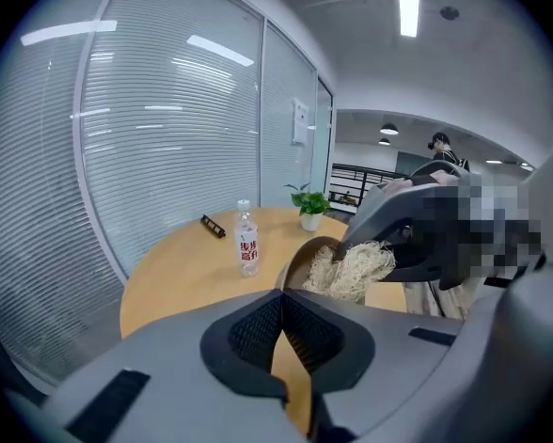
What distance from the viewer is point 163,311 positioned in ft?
0.911

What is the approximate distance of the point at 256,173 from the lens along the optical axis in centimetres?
111.1

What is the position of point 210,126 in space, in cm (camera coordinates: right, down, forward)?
(-39.0, -55.2, 69.3)

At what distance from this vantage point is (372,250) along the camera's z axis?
9.9 centimetres

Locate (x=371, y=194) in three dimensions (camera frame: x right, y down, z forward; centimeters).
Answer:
(9.2, -2.6, 12.0)

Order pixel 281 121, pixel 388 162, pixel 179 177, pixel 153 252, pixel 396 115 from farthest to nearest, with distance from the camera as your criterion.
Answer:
pixel 388 162
pixel 396 115
pixel 281 121
pixel 179 177
pixel 153 252

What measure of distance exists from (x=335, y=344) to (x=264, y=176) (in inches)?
48.97

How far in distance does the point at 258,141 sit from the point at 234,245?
86.2 centimetres

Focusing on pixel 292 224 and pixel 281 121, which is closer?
pixel 292 224

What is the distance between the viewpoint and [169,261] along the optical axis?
455 millimetres

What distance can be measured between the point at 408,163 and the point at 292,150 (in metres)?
4.704

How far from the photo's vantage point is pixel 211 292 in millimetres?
357

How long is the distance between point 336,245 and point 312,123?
2.130 m

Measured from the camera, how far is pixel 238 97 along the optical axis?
757mm

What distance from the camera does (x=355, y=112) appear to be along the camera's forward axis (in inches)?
87.46

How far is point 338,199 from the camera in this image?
3.443 meters

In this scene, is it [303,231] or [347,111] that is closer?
[303,231]

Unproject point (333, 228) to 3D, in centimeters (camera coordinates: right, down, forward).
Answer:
(29.3, 3.5, 69.9)

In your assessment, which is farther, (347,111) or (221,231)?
(347,111)

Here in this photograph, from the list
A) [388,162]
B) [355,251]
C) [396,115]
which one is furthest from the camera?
[388,162]

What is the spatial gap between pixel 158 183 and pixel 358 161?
17.738 feet

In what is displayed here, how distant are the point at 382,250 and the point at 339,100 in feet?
11.135

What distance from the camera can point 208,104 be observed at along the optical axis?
2.070ft
